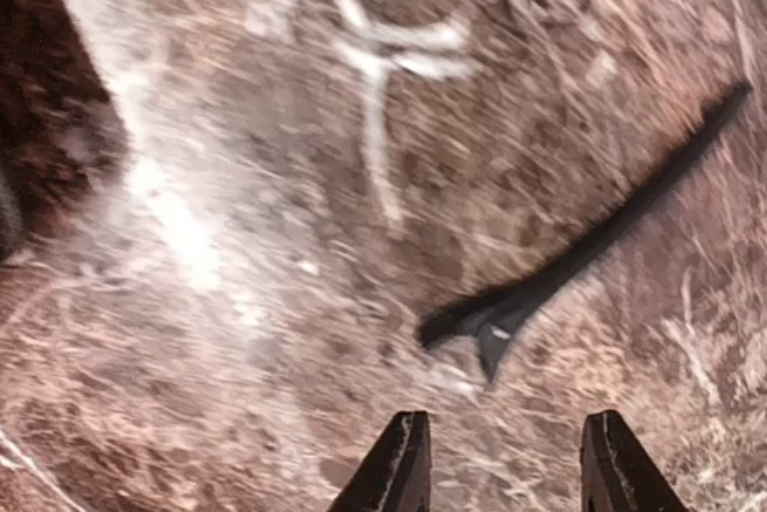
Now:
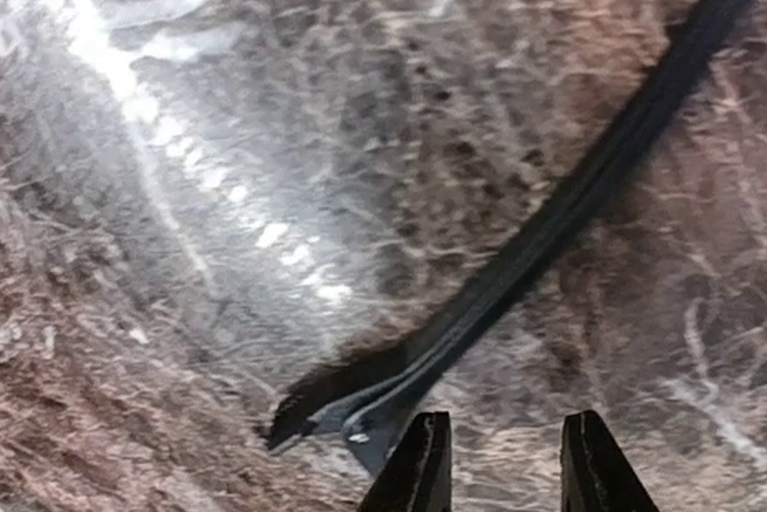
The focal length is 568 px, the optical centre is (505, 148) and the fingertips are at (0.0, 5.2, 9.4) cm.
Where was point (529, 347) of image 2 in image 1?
[594, 287]
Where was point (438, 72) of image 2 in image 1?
[584, 112]
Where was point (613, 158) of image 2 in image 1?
[665, 178]
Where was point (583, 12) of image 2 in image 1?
[664, 95]
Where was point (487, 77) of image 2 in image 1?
[609, 120]
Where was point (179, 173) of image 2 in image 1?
[398, 146]
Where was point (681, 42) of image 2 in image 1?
[710, 122]
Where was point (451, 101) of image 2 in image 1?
[587, 131]
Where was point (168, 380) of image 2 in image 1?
[319, 305]
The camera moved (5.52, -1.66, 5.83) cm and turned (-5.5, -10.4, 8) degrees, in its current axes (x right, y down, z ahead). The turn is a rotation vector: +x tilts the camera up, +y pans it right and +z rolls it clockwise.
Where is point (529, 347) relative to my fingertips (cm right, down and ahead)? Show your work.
Same point in image 1: (594, 287)
Lens distortion: small
Corrected for the turn = (594, 287) rotated by (5.5, 10.4, -8) degrees = (717, 214)
Disparity in x = 717 - 529 = 188 px
Pixels from centre = 717 - 505 = 212 px
Depth = (focal length × move right - pixels from centre × move ahead) / disparity = (568 × 5.52 - 212 × 5.83) / 188 = (3135.36 - 1235.96) / 188 = 1899.4 / 188 = 10.1 cm
Right of the camera ≈ 0.4 cm
Down from the camera ≈ 3.7 cm
Offset = (right, down, depth) - fingertips = (0.4, 3.7, 10.1) - (0.0, 5.2, 9.4) = (0.4, -1.5, 0.7) cm
Between the fingers? maybe
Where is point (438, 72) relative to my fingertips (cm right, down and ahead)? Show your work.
Same point in image 1: (584, 112)
Lens distortion: small
Corrected for the turn = (584, 112) rotated by (5.5, 10.4, -8) degrees = (684, 35)
Disparity in x = 684 - 438 = 246 px
Pixels from centre = 684 - 505 = 179 px
Depth = (focal length × move right - pixels from centre × move ahead) / disparity = (568 × 5.52 - 179 × 5.83) / 246 = (3135.36 - 1043.57) / 246 = 2091.79 / 246 = 8.5 cm
Right of the camera = (x - centre x) × depth / focal length = (438 - 505) × 8.5 / 568 = -1.0 cm
Down from the camera = (y - centre y) × depth / focal length = (72 - 148) × 8.5 / 568 = -1.1 cm
Offset = (right, down, depth) - fingertips = (-1.0, -1.1, 8.5) - (0.0, 5.2, 9.4) = (-1.0, -6.3, -0.9) cm
Between the fingers? no
